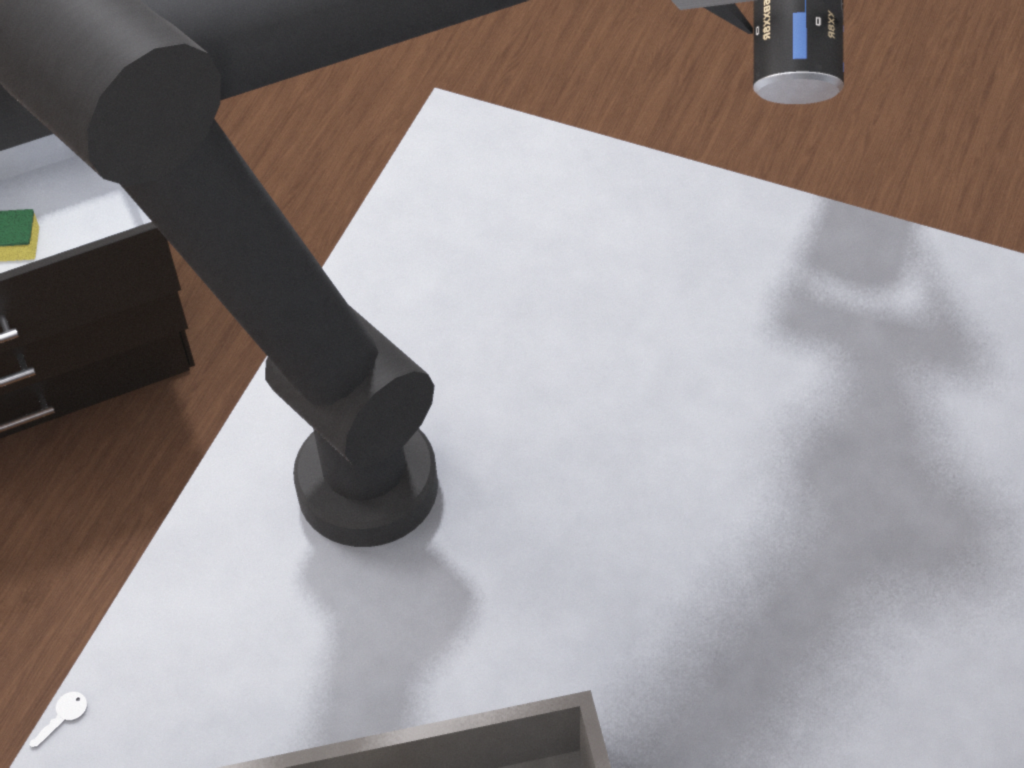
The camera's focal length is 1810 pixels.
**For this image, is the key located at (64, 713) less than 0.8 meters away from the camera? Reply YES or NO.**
NO.

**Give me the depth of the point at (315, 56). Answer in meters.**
Approximately 1.04 meters.

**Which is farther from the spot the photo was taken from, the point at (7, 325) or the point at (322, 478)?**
The point at (7, 325).

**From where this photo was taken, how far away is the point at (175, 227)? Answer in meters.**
Approximately 1.07 meters.

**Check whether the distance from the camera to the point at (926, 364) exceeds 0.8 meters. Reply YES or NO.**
YES.

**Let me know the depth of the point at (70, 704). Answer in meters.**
Approximately 1.35 meters.

